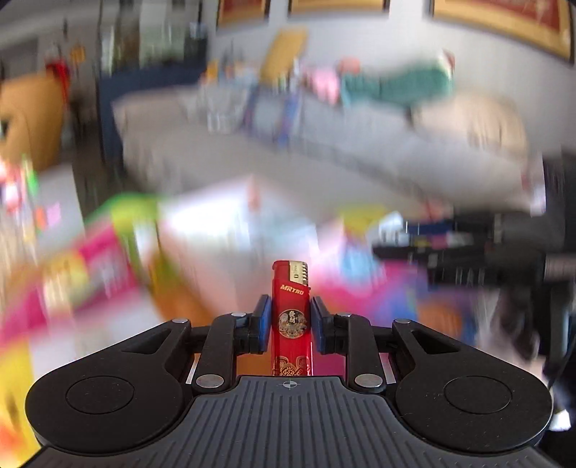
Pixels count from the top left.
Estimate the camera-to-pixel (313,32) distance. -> 124.4 cm
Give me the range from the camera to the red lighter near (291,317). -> 13.1 cm
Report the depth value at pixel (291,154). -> 111.5 cm
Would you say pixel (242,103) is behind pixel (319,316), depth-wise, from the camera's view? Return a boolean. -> true
